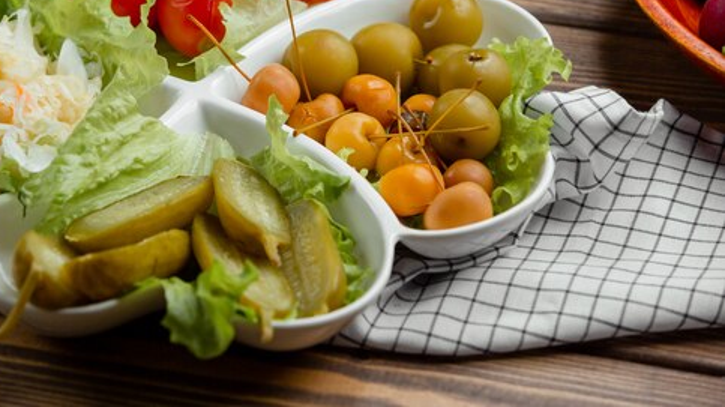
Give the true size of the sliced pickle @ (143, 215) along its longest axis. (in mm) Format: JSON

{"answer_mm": 57}

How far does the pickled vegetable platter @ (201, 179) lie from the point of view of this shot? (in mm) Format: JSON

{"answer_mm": 709}

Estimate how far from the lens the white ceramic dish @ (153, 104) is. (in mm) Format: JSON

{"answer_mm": 780}

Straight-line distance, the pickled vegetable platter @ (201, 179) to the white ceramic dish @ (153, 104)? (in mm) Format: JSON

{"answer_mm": 79}

